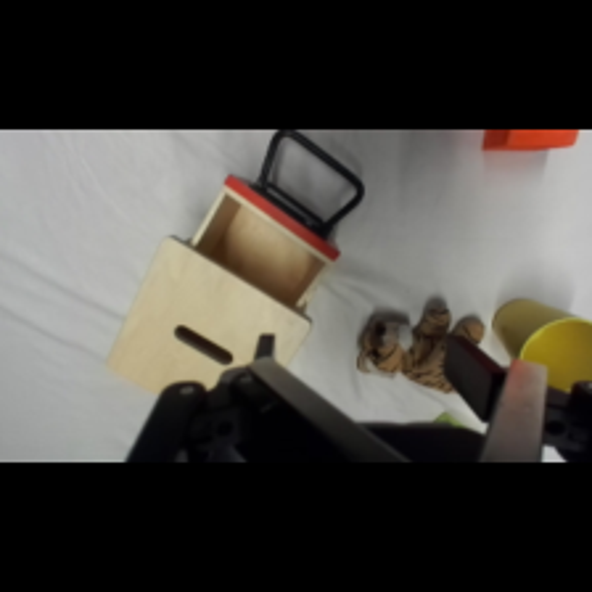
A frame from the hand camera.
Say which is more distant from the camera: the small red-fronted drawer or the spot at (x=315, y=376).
That would be the spot at (x=315, y=376).

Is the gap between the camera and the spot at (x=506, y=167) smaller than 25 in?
Yes

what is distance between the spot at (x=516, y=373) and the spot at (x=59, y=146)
Straight line: 18.6 in.

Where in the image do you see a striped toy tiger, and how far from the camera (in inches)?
(x=418, y=344), 14.3 in

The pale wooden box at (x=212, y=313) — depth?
About 11.4 in from the camera.

